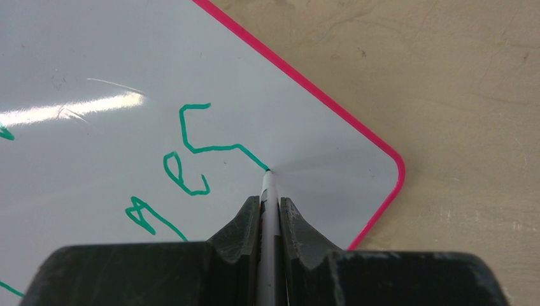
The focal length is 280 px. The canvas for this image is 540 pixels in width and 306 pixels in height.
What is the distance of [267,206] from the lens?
12.8cm

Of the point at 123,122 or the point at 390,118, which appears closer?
the point at 123,122

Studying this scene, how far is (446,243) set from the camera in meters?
0.214

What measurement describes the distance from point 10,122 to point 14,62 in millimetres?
33

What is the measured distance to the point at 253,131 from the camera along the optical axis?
182mm

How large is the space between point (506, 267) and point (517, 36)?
0.174 m

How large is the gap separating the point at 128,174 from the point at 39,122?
54 mm

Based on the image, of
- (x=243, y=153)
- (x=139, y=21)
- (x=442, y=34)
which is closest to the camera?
(x=139, y=21)

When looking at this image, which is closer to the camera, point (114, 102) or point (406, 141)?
point (114, 102)

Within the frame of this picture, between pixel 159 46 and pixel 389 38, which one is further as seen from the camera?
pixel 389 38

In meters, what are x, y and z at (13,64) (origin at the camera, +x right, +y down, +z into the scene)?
(-0.136, -0.048, 0.142)

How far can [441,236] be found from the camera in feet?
0.708

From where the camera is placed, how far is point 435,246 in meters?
0.217

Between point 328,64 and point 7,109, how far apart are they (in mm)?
246

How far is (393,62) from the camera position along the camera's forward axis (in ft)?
0.820

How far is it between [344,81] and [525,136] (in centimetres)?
14.6

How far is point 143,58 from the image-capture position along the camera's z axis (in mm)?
153

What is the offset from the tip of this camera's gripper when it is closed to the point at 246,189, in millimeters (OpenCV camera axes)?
(-18, -3, 46)

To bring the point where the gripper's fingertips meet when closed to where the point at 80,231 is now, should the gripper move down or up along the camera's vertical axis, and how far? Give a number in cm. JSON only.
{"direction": "down", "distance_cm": 2.2}

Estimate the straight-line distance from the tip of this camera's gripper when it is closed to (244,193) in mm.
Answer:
51

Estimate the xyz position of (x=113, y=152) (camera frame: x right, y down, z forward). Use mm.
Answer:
(-97, -2, 165)

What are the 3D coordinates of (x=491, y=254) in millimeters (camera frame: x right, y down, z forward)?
(159, 72, 201)

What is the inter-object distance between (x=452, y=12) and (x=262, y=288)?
0.271 m

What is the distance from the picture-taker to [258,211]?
11.7 cm

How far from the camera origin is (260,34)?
12.59 inches

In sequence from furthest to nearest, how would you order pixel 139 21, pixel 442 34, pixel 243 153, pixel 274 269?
pixel 442 34 > pixel 243 153 > pixel 139 21 > pixel 274 269

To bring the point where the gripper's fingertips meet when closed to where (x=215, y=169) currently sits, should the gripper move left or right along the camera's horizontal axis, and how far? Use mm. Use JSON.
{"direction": "left", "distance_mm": 38}
